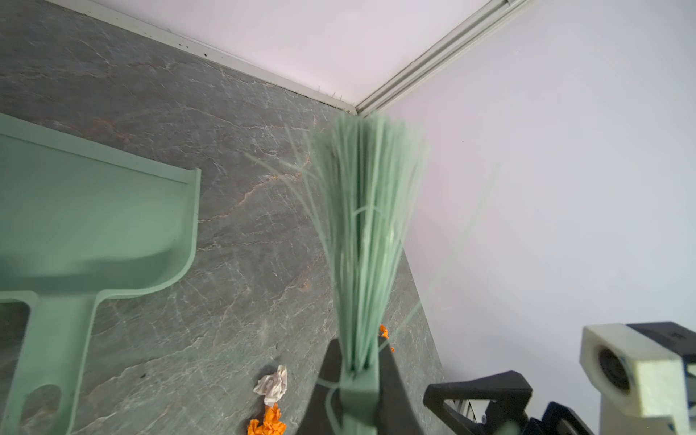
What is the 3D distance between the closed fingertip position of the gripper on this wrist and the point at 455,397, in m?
0.14

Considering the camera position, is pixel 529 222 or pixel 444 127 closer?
pixel 529 222

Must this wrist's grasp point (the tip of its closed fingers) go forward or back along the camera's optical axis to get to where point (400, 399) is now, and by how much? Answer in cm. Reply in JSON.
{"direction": "back", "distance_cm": 2.8}

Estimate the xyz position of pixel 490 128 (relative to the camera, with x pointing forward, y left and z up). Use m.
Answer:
(0.511, -0.288, 0.167)

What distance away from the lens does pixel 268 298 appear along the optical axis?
287 millimetres

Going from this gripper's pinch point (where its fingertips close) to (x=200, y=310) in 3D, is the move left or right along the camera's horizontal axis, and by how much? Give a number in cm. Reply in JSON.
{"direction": "left", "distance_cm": 14.4}

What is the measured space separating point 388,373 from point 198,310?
225 millimetres

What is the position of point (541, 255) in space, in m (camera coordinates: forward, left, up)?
(0.492, -0.379, -0.076)

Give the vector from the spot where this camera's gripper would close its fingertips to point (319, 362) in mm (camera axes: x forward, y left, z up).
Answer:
(219, 42, -127)

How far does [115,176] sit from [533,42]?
0.65 m

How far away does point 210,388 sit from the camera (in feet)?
0.72

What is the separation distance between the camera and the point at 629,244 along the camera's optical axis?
417 millimetres

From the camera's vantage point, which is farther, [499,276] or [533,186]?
[499,276]

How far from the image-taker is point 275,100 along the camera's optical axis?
39.5 centimetres

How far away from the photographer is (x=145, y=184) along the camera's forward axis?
22.9 centimetres

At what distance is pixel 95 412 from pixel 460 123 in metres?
0.64

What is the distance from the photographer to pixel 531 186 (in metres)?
0.49

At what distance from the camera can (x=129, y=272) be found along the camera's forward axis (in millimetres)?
202

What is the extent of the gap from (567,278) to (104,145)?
2.316 feet

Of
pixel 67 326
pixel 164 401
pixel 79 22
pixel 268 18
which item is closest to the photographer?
pixel 67 326

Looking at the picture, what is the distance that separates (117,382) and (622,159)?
0.69 meters

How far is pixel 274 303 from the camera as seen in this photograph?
0.29m

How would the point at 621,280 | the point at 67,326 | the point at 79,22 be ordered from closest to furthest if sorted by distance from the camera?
the point at 67,326
the point at 79,22
the point at 621,280

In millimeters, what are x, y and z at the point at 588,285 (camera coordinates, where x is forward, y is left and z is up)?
(457, -441, -124)

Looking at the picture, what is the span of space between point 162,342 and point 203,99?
0.821 ft

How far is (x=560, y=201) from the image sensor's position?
18.19 inches
